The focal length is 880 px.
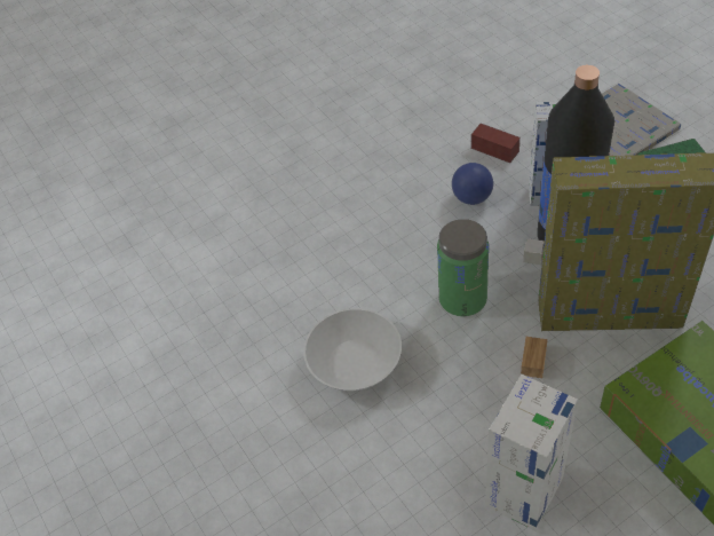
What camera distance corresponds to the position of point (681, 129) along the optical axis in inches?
58.00

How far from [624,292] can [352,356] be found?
15.00 inches

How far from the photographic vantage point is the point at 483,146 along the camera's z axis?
146.8cm

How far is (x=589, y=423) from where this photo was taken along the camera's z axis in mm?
1143

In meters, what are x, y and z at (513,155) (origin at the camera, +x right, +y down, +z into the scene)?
(0.259, -0.187, 1.454)

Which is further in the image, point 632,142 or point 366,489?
point 632,142

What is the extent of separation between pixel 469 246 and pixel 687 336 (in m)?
0.310

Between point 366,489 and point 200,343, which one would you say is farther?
point 200,343

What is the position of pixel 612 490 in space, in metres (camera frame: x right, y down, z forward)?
(0.317, 0.276, 1.081)

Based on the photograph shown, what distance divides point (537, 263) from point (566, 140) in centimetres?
23.1

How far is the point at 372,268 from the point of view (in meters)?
1.343

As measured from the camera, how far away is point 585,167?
40.96 inches

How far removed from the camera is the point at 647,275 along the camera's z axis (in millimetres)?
1134

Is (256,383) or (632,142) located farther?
(632,142)

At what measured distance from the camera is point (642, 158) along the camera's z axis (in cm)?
104.1

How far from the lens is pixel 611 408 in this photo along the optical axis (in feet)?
3.693

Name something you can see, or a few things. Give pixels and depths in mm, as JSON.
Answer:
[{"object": "block", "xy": [496, 142], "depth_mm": 1447}, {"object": "bowl", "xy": [352, 349], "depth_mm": 1247}, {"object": "box", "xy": [628, 239], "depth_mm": 1083}]

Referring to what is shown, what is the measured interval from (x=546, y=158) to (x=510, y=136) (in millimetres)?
244
